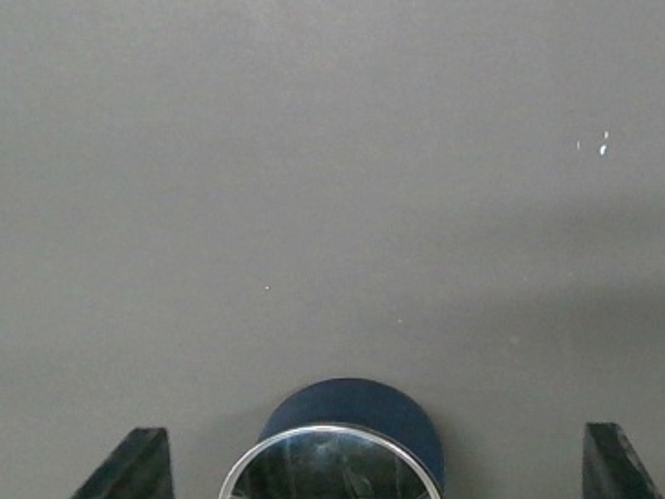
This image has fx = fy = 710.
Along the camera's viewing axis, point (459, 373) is 578 millimetres out.
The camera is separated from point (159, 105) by 558 millimetres.
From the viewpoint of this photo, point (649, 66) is 484 millimetres away.
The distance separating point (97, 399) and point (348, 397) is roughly 223 millimetres.
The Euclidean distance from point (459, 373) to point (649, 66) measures 282 millimetres.
